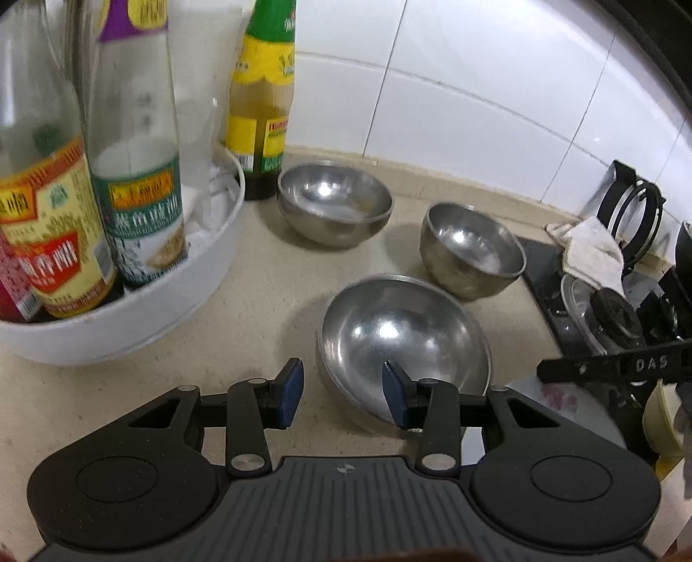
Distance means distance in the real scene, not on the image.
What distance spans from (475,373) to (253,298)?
0.579 feet

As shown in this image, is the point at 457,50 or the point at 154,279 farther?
the point at 457,50

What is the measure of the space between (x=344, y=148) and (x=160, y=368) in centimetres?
33.6

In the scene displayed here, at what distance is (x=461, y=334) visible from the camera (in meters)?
0.193

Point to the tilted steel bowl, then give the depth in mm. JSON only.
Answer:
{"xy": [402, 341], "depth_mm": 193}

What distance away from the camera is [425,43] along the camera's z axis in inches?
11.45

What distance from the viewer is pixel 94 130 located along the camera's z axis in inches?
4.55

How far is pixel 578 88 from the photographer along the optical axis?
0.316 meters

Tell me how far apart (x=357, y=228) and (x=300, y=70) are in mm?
213

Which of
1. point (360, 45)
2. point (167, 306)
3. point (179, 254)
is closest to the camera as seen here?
point (167, 306)

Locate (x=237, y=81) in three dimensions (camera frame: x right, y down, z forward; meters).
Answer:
(-0.103, -0.197, 0.246)

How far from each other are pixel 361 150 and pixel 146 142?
306 mm

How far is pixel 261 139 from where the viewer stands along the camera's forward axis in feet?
0.957

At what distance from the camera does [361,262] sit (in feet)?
1.031

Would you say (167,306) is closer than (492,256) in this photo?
Yes

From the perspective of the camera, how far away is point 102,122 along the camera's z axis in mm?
114

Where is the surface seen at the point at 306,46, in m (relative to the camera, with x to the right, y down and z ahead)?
(-0.046, -0.275, 0.288)

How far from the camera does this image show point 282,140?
12.33 inches
